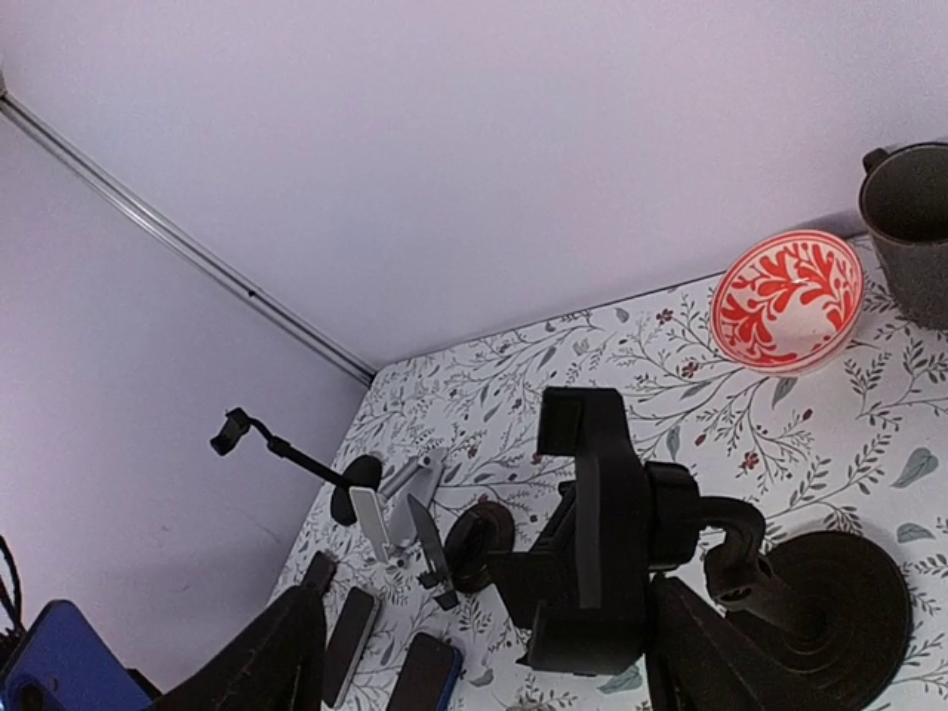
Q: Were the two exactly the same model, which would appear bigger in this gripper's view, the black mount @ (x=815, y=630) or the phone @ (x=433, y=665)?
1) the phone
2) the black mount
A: 2) the black mount
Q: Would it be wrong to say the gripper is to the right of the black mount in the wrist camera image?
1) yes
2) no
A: 1) yes
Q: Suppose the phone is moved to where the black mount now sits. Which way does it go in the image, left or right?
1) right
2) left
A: 1) right
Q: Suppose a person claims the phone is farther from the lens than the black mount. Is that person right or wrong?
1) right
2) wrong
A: 1) right
